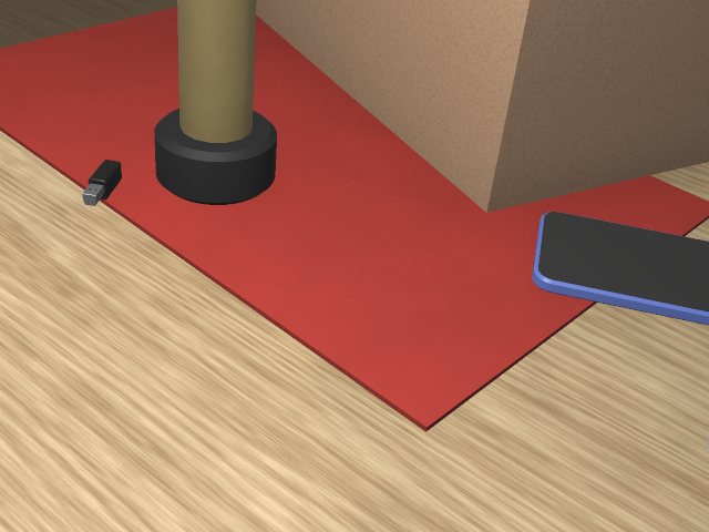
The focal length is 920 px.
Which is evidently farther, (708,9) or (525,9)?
(708,9)

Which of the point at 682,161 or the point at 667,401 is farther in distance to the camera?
the point at 682,161

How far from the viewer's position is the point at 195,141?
0.529 meters

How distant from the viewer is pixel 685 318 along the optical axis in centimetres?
48.6

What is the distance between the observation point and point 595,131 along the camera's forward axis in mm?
570

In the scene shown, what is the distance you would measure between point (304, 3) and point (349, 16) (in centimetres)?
7.3

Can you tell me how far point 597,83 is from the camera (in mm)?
547

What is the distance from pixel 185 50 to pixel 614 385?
286 millimetres

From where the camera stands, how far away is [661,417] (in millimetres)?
429

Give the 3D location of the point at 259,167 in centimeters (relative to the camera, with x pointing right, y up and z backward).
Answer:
(-5.5, 5.7, -53.6)

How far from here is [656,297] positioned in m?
0.489

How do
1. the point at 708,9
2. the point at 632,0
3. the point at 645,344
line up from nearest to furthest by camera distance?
the point at 645,344 < the point at 632,0 < the point at 708,9

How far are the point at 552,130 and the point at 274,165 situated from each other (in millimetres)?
168

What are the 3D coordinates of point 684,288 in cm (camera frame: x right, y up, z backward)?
(17.8, -1.2, -49.8)

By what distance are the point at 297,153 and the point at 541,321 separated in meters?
0.210

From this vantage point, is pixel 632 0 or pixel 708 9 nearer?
pixel 632 0

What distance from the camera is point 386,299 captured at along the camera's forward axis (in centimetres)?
47.9

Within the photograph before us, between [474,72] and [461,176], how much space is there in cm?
6.8

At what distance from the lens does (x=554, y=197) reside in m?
0.584

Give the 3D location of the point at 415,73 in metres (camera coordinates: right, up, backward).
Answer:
(0.040, 0.125, -0.598)

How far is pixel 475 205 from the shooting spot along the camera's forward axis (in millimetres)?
567

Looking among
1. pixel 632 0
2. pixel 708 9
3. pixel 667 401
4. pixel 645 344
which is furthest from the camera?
pixel 708 9

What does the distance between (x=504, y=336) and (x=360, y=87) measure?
10.66 inches
